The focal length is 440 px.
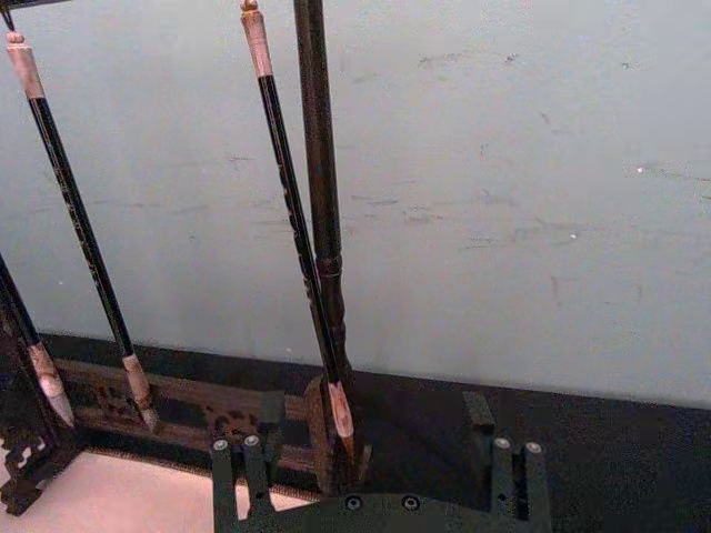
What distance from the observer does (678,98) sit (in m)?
0.282

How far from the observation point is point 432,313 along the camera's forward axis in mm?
406

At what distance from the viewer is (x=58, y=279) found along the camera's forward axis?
521mm

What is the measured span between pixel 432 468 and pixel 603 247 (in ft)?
0.713

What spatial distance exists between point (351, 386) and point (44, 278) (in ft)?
1.538

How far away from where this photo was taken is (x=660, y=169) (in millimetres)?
303

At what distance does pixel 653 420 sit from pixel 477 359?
5.89 inches

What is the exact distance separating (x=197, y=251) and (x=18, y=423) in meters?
0.202

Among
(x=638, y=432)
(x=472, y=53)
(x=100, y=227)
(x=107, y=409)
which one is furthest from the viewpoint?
(x=100, y=227)

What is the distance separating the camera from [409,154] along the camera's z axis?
34.4 cm

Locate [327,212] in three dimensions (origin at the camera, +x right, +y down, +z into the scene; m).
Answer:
(-0.012, -0.025, 0.203)

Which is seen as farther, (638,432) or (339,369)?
(638,432)

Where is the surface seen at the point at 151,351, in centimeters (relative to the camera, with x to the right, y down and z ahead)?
(-23.9, 10.1, 51.7)

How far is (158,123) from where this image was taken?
389 mm

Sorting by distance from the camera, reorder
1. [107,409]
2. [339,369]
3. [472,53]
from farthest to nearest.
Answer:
[107,409] > [472,53] > [339,369]

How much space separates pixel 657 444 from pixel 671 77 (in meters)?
0.272

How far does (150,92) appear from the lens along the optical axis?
377 millimetres

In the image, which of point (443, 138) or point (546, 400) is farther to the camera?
point (546, 400)

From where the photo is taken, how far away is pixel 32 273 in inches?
20.84

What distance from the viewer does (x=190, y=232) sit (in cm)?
43.6

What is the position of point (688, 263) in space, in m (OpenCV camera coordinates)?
(0.254, -0.002, 0.328)

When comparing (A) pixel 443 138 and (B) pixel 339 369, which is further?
(A) pixel 443 138

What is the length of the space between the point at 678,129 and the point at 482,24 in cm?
14.8
